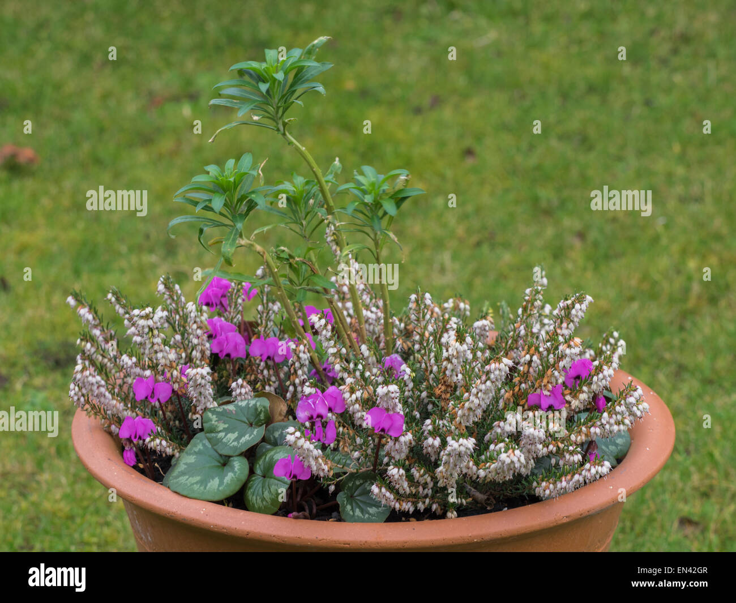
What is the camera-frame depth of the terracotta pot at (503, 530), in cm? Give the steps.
Opposite edges: (82, 466), (675, 420)
Physical size across the line of sight ≈ 37.9 cm
Size in pixels = sqrt((675 - 82)^2 + (466 - 420)^2) = 595 px
Focal length ≈ 2460 px
Distance from the camera = focal length * physical size / size in pixels = 2460 * 37.9 / 595 = 156.7 cm
